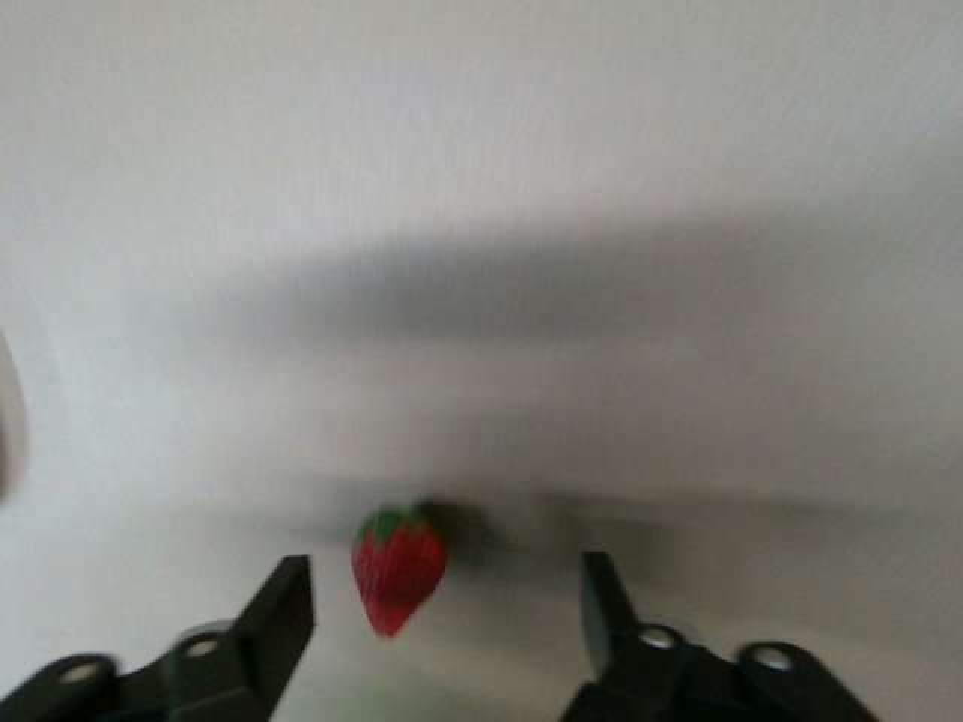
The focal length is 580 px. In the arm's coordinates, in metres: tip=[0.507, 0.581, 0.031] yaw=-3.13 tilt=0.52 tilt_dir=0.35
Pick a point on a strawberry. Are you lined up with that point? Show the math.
Strawberry: pixel (399, 555)
Spot straight below the gripper: (499, 519)
Offset right in the image ≈ -0.024 m
Offset up in the image ≈ -0.007 m
Image right, in the arm's axes = (cos(yaw), sin(yaw)) = (cos(-3.13), sin(-3.13)) = (-1.000, -0.012)
Image up, in the arm's axes = (-sin(yaw), cos(yaw)) = (0.012, -1.000)
Move = offset right · image right + offset up · image up = -0.024 · (-1.000, -0.012) + (-0.007) · (0.012, -1.000) = (0.024, 0.007) m
Goal = tip + move = (0.507, 0.581) + (0.024, 0.007) = (0.531, 0.588) m
Length of the move = √(0.024² + 0.007²) = 0.025 m
Lined up (within 0.02 m)? 0.025 ≥ 0.02, so no
